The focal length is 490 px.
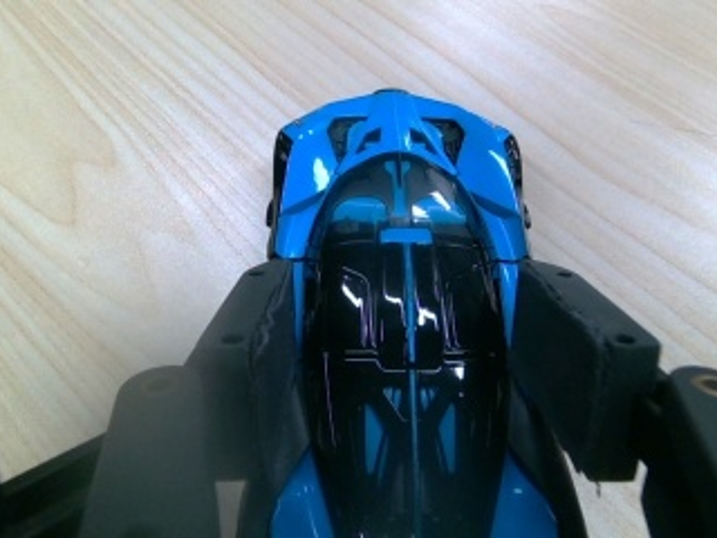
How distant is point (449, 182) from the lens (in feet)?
0.406

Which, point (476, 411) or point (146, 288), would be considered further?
point (146, 288)

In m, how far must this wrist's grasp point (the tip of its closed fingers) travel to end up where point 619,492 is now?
0.068

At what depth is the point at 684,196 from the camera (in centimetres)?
15.3

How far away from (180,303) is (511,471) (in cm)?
9.6

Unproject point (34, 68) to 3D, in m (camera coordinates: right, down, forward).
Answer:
(-0.116, -0.072, 0.173)

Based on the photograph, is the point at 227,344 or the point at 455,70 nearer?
the point at 227,344

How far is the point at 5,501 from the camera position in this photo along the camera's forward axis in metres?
0.055

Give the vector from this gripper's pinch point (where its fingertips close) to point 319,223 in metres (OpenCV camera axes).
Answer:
(-0.019, -0.020, 0.006)

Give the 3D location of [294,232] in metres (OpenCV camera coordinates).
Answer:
(-0.015, -0.009, 0.118)

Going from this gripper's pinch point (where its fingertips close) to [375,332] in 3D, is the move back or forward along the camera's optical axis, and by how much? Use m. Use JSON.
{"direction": "back", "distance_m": 0.029}

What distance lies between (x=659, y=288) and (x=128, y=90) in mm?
183

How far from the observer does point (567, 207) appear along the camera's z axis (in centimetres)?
15.1

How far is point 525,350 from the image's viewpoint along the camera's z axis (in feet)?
0.280

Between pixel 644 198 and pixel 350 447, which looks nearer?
pixel 350 447

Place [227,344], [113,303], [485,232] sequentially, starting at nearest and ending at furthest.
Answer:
[227,344] < [485,232] < [113,303]

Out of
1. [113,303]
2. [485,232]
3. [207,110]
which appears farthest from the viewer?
[207,110]

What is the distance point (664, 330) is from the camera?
0.440 ft

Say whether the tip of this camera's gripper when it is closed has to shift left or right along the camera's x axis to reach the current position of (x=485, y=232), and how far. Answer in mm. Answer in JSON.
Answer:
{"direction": "right", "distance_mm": 19}

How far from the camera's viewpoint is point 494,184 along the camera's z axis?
0.123 m

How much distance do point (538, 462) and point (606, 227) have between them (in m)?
0.093

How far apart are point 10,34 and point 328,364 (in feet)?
0.616

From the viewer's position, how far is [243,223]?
147 millimetres

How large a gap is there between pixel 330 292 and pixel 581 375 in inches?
1.71

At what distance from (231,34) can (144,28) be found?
1.31 inches

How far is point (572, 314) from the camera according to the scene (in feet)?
0.239

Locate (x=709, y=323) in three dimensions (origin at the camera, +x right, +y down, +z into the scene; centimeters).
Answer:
(9.9, 1.5, 13.5)
